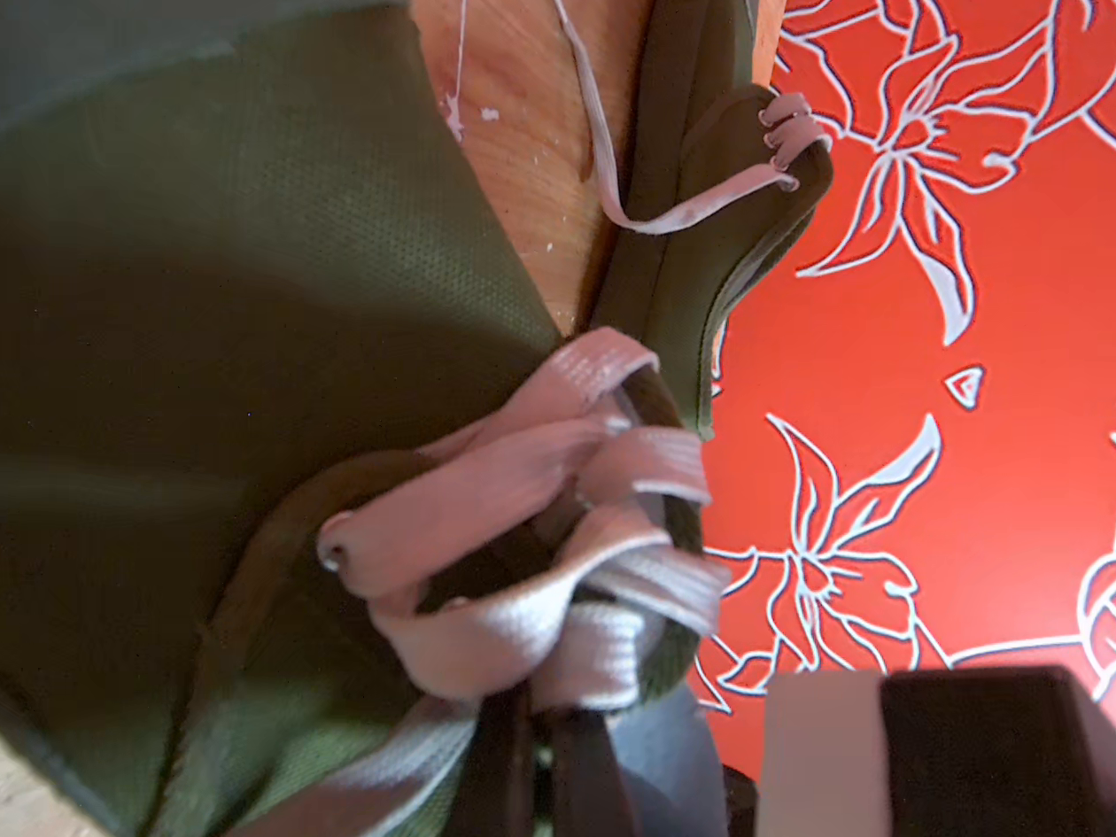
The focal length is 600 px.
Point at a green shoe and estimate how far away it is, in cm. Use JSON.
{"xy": [693, 258], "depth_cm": 26.6}
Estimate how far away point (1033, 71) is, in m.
0.615
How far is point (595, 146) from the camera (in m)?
0.263
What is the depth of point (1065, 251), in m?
0.602
